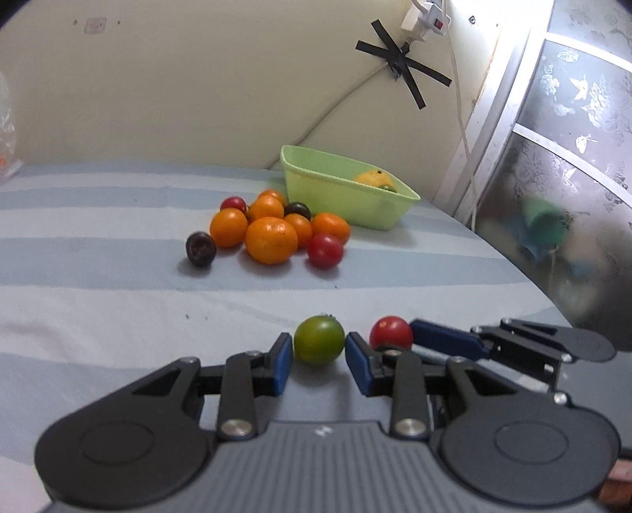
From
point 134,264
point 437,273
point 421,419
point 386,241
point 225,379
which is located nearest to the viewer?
point 421,419

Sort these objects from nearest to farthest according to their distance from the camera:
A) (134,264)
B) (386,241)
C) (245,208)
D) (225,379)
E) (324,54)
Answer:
(225,379), (134,264), (245,208), (386,241), (324,54)

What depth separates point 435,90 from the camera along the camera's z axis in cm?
47.4

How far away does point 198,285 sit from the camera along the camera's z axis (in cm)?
18.6

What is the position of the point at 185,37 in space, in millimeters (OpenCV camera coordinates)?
(-189, -322, 272)

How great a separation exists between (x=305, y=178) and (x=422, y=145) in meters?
0.383

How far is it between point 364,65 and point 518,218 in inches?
17.38

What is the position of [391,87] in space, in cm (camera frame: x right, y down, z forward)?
(12.3, -33.3, 44.4)

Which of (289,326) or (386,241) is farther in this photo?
(386,241)

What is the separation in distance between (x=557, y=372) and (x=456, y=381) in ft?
0.291

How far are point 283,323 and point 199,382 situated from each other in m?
0.095

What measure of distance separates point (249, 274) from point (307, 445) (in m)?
0.169

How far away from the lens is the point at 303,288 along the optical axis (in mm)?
217

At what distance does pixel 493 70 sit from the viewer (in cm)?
46.2

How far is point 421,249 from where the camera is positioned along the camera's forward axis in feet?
1.119

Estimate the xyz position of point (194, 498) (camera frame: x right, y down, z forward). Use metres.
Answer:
(-0.023, 0.040, 0.037)

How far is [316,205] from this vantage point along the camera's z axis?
0.319 metres

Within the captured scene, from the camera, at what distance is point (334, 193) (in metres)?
0.306

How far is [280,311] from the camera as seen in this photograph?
7.49 inches

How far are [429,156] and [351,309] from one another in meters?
0.507

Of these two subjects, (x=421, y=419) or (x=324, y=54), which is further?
(x=324, y=54)

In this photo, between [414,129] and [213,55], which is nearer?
[213,55]

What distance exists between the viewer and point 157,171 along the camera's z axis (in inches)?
13.12
